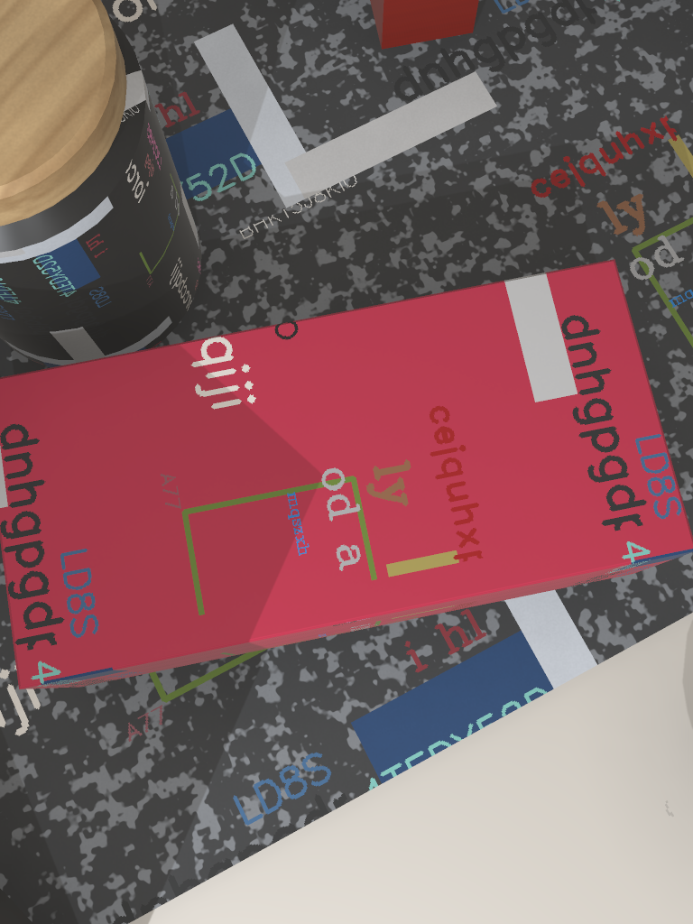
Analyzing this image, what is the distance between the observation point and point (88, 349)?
0.31 m

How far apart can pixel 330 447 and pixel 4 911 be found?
0.17m

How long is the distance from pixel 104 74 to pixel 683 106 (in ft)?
0.74

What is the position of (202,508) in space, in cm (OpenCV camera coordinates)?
(-3.9, 1.3, 26.3)

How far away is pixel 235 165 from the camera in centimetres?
35.3

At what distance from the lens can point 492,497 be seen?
263mm

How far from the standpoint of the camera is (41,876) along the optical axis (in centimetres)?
30.1

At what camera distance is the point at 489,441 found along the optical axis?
0.873 ft

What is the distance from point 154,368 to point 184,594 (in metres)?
0.06

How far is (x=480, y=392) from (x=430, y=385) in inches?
0.55

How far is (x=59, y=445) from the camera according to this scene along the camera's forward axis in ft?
0.88

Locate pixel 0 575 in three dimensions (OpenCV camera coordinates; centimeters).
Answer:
(-11.4, 3.7, 32.1)

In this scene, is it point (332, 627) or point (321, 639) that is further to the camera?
point (321, 639)

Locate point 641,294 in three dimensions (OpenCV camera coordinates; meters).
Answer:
(0.103, -0.059, 0.341)

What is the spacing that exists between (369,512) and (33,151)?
122 millimetres

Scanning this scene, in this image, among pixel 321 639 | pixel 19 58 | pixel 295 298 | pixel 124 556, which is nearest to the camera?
pixel 19 58

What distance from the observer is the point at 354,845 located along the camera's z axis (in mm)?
305

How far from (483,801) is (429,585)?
0.302ft

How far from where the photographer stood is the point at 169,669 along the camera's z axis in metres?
0.31

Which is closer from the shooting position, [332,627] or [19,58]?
[19,58]

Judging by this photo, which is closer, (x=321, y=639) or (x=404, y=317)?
(x=404, y=317)

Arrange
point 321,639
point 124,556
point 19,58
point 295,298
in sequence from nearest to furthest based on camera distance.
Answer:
point 19,58
point 124,556
point 321,639
point 295,298

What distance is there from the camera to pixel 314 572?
259 millimetres
